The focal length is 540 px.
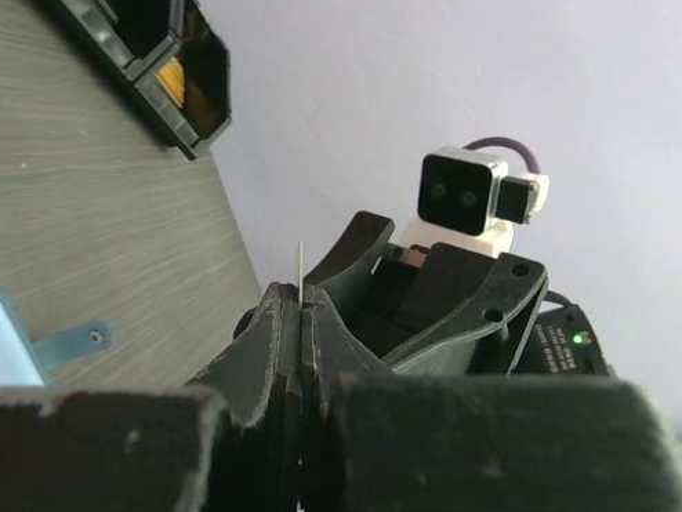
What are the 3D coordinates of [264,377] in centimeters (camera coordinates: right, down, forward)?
(-1.2, 1.9, 8.4)

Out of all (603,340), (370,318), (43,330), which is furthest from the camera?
(603,340)

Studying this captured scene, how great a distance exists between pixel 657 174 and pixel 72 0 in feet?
2.33

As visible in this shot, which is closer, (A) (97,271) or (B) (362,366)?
(B) (362,366)

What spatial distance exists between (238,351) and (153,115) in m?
0.52

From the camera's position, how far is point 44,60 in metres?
0.45

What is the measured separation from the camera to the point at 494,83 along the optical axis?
725 mm

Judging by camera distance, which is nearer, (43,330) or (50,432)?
(50,432)

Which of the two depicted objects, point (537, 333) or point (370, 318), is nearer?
point (370, 318)

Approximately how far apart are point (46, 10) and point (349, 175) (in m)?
0.43

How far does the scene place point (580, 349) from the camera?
31.0 centimetres

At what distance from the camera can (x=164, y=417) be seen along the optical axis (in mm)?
33

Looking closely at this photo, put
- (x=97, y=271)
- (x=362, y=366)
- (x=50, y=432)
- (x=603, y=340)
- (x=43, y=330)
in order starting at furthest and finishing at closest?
(x=603, y=340) → (x=97, y=271) → (x=43, y=330) → (x=362, y=366) → (x=50, y=432)

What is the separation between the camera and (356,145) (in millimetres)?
761

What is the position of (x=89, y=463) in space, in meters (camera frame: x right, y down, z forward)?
(-0.015, 0.012, 0.031)

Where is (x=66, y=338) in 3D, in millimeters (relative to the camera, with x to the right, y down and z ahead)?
(-182, 55, 351)

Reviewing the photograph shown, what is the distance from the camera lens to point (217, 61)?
0.68 meters

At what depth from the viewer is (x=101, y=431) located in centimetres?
3.2

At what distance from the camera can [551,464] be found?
0.03 meters

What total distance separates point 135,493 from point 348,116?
756 millimetres

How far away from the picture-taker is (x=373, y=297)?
0.961 feet

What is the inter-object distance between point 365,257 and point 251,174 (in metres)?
0.54

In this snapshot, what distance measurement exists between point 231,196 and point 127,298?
1.156 ft
